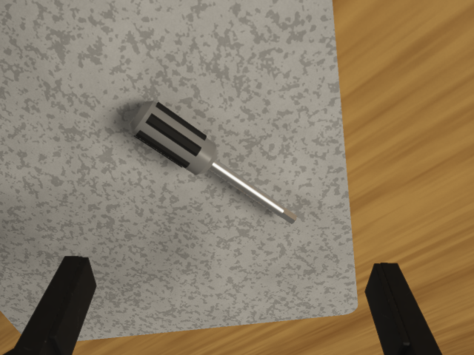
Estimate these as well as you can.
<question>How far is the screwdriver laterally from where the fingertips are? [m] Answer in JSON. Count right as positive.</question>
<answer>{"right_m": -0.020}</answer>
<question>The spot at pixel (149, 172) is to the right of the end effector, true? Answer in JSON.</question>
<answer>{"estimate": false}</answer>
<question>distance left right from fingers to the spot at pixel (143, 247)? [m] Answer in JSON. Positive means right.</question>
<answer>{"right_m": -0.059}</answer>
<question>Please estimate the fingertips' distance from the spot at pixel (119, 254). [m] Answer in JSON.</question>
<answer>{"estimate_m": 0.140}</answer>
